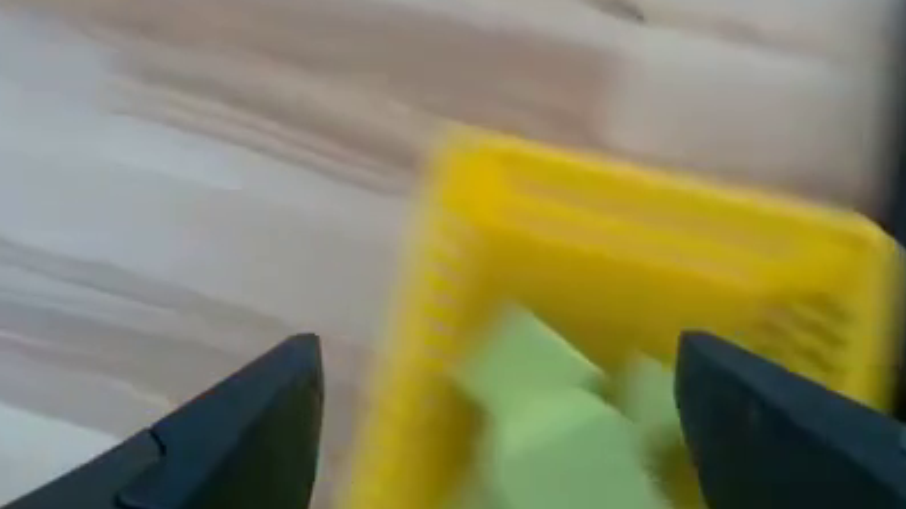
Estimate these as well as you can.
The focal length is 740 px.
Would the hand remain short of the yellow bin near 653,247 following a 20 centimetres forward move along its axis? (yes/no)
no
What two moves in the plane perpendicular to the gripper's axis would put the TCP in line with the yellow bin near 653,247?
right by 5.2 centimetres; down by 2.4 centimetres
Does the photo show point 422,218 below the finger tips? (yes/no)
no
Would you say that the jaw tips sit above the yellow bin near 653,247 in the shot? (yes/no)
no
